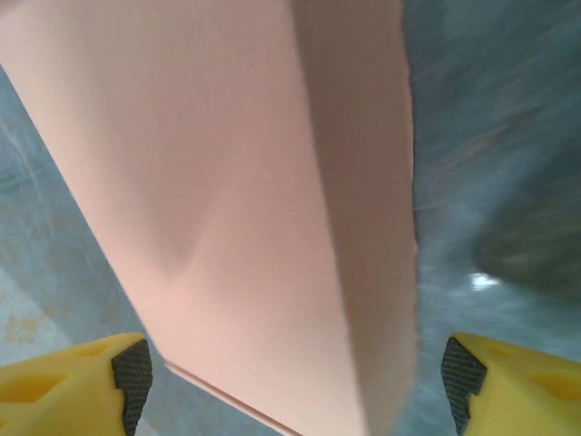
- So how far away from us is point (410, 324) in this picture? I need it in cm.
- 12 centimetres
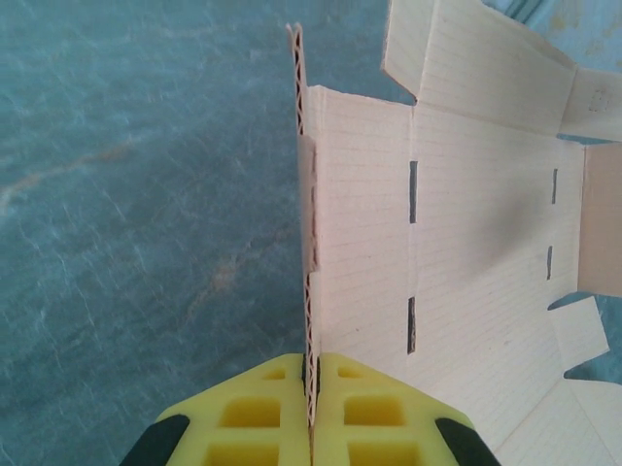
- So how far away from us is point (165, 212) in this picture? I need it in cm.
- 21 centimetres
